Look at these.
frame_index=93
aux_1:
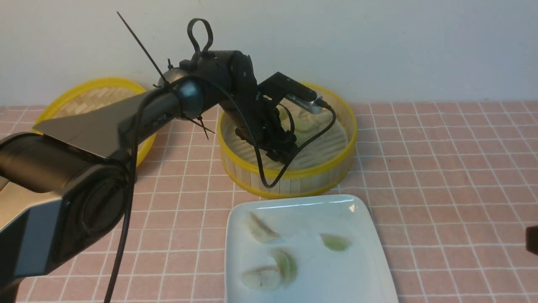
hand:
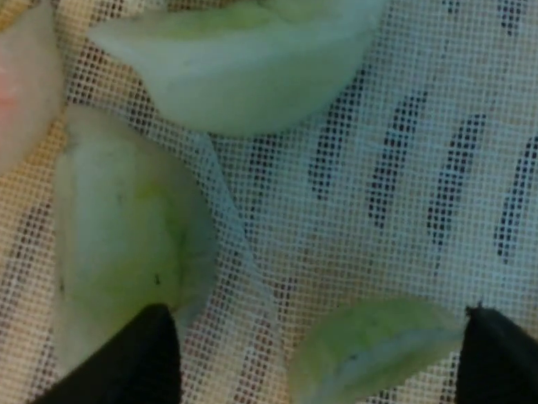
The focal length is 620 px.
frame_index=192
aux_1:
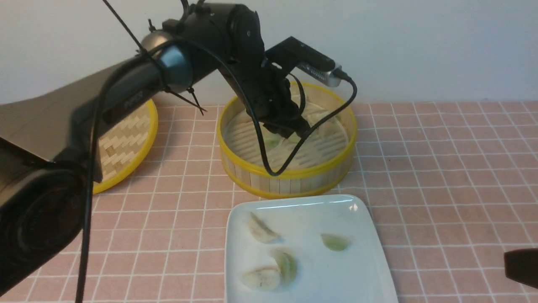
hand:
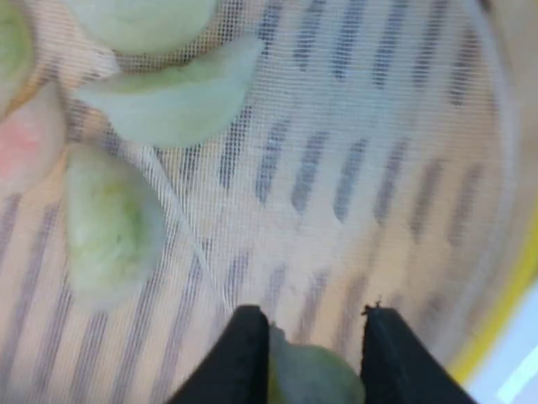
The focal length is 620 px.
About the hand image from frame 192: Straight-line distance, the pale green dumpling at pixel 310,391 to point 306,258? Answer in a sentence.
It's about 11.4 centimeters.
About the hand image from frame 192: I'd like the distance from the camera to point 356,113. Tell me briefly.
About 21.7 centimeters from the camera.
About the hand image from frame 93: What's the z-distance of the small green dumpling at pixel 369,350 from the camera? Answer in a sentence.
The camera is 12.1 centimeters from the small green dumpling at pixel 369,350.
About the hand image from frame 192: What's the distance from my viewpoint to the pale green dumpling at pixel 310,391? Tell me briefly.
Roughly 10.3 centimeters from the viewpoint.
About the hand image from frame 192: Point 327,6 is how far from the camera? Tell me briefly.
Somewhere near 21.9 centimeters.
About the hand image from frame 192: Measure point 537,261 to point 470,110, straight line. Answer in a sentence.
That's roughly 6.3 centimeters.
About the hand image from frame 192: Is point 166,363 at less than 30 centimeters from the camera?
Yes.
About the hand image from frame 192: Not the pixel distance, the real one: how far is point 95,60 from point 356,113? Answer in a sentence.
That's roughly 9.0 centimeters.
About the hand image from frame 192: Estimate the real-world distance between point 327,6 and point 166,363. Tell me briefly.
Straight line: 13.7 centimeters.
